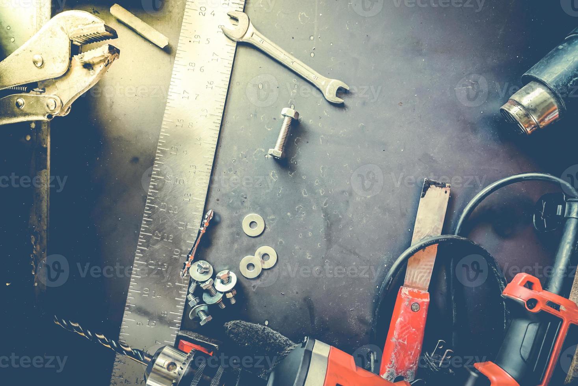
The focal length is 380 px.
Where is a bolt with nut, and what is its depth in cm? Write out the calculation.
Position in the image: (284, 133)
Edge pixels: (275, 158), (292, 108)
Apparent span = sqrt((292 - 275)**2 + (158 - 108)**2) = 53 px
Physical span ~ 4.7 cm
Distance from the camera = focal length * physical span / apparent span = 380 * 4.7 / 53 = 33.7 cm
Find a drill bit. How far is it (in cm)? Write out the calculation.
Position in the image: (105, 341)
Edge pixels: (54, 320), (150, 360)
Apparent span = sqrt((150 - 54)**2 + (360 - 320)**2) = 104 px
Physical span ~ 9.2 cm
Distance from the camera = focal length * physical span / apparent span = 380 * 9.2 / 104 = 33.6 cm
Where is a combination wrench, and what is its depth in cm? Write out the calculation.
Position in the image: (281, 56)
Edge pixels: (227, 13), (342, 100)
Apparent span = sqrt((342 - 227)**2 + (100 - 13)**2) = 144 px
Physical span ~ 13.6 cm
Distance from the camera = focal length * physical span / apparent span = 380 * 13.6 / 144 = 35.9 cm
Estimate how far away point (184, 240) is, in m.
0.362
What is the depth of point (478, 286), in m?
0.368
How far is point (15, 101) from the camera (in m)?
0.295
